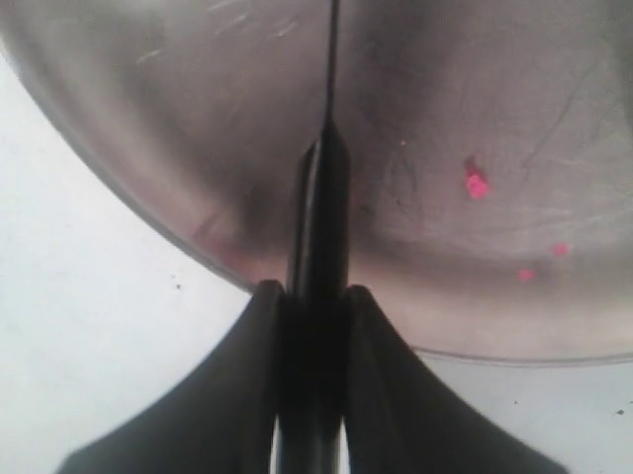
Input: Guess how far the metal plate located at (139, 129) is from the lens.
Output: ~13.2cm.
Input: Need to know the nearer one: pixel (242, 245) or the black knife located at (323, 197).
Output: The black knife located at (323, 197).
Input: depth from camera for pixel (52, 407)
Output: ~17.9cm.
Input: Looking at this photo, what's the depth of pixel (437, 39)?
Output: ~11.5cm.
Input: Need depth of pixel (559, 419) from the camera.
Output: ~15.4cm.
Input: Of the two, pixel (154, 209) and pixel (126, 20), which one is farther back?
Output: Pixel (154, 209).
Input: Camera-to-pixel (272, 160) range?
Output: ~13.1cm.
